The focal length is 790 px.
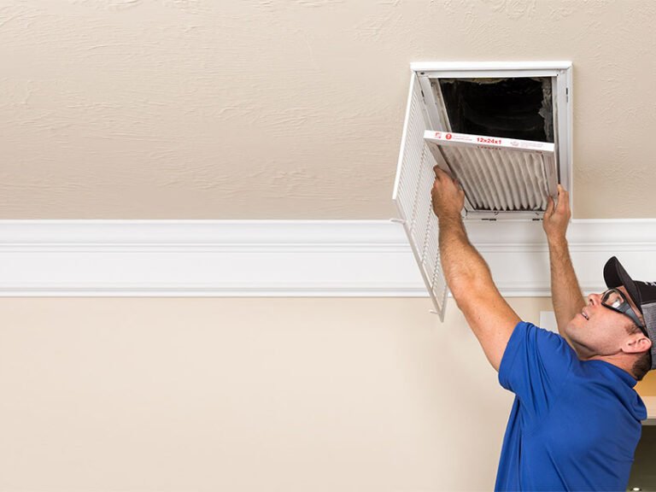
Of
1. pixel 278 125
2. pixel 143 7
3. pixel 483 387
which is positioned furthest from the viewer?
pixel 483 387

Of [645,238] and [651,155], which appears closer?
[651,155]

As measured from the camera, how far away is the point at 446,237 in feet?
6.18

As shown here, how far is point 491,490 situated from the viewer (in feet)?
7.19

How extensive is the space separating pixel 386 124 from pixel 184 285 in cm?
96

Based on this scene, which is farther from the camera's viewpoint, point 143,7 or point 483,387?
point 483,387

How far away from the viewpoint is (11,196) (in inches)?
92.5

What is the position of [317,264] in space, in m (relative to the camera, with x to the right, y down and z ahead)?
(-0.03, 0.06, 2.45)

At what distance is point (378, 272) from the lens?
2425 millimetres

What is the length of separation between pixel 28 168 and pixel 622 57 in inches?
60.1

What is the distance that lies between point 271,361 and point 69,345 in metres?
0.64

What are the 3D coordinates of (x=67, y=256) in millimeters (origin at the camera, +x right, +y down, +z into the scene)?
(-825, 34, 2552)

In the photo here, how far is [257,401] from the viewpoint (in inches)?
92.9

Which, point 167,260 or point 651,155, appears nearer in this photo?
point 651,155

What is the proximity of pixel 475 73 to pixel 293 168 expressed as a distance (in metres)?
0.63

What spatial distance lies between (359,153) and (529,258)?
701mm

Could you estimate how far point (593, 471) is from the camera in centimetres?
162

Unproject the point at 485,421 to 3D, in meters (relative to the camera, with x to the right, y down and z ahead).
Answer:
(0.45, 0.50, 2.25)

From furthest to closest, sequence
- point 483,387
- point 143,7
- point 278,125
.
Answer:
point 483,387 > point 278,125 > point 143,7

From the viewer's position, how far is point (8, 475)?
7.83ft

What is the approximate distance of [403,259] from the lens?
242 cm

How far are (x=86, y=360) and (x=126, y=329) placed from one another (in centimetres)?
15

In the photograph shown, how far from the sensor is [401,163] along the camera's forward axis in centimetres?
164
